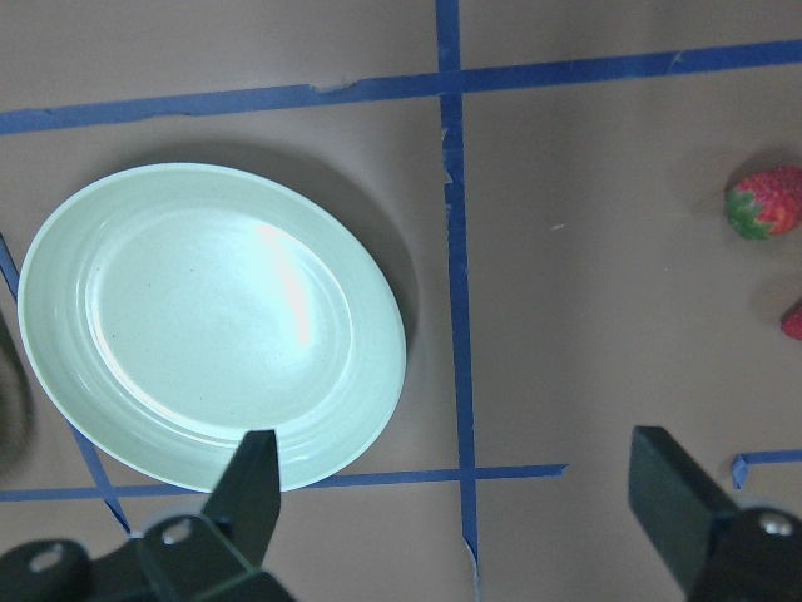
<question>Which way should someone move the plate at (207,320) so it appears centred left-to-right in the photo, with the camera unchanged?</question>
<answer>right</answer>
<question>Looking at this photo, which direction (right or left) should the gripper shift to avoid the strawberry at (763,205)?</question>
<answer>left</answer>
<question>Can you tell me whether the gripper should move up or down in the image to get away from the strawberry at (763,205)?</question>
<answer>down</answer>
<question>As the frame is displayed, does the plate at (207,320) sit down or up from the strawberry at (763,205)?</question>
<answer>down</answer>
